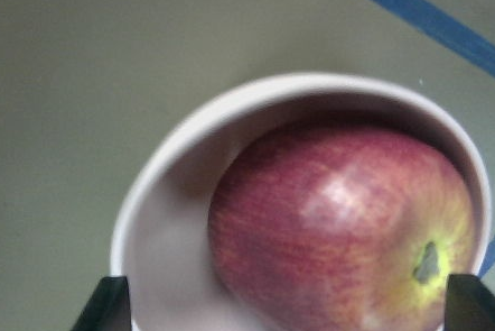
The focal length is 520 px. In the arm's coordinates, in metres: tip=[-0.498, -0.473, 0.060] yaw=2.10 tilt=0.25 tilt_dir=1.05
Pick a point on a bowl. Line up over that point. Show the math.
Bowl: at (165, 278)
Where the gripper would land: (283, 284)
Offset right in the image ≈ -0.038 m
Offset up in the image ≈ -0.016 m
Image right, in the arm's axes = (cos(yaw), sin(yaw)) = (cos(2.10), sin(2.10)) = (-0.505, 0.863)
Image up, in the arm's axes = (-sin(yaw), cos(yaw)) = (-0.863, -0.505)
Move = offset right × image right + offset up × image up = -0.038 × (-0.505, 0.863) + (-0.016) × (-0.863, -0.505) = (0.033, -0.025) m
Target = tip + move = (-0.498, -0.473) + (0.033, -0.025) = (-0.465, -0.498) m
Length of the move = √(0.033² + (-0.025)²) = 0.041 m
Already lined up (within 0.02 m)? 0.041 ≥ 0.02, so no
